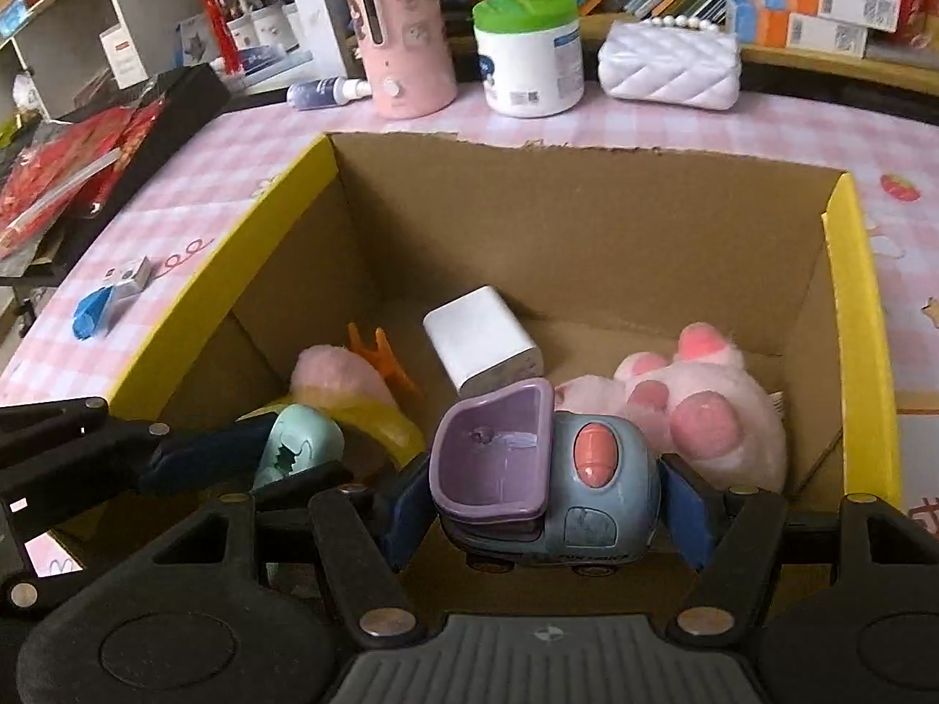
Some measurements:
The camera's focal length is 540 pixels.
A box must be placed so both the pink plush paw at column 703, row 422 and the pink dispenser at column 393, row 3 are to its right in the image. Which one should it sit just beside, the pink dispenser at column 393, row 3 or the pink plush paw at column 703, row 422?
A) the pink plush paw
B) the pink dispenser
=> B
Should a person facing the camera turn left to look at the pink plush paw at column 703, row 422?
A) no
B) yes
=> B
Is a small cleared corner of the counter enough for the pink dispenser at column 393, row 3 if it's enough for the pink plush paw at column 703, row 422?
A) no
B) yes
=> A
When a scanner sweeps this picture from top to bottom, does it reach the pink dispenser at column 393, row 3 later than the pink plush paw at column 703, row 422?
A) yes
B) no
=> B
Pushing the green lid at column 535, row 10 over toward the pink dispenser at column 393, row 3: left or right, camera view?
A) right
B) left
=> B
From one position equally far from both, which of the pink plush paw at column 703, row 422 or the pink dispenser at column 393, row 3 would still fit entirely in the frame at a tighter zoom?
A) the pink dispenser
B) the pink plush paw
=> B
